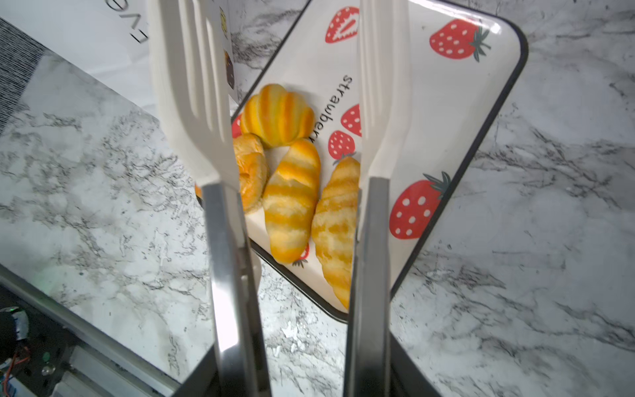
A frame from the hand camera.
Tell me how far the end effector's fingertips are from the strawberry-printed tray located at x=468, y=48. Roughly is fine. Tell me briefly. Roughly 33 centimeters.
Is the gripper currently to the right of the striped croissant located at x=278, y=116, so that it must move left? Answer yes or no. Yes.
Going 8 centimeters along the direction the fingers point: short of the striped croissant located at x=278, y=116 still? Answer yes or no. Yes.
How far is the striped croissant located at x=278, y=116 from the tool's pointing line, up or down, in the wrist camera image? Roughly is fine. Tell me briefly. Roughly 4 centimeters up.
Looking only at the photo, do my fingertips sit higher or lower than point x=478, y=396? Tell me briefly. The fingertips are higher in the photo.
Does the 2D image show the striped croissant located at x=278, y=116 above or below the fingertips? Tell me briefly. In the 2D image, the striped croissant located at x=278, y=116 is above the fingertips.
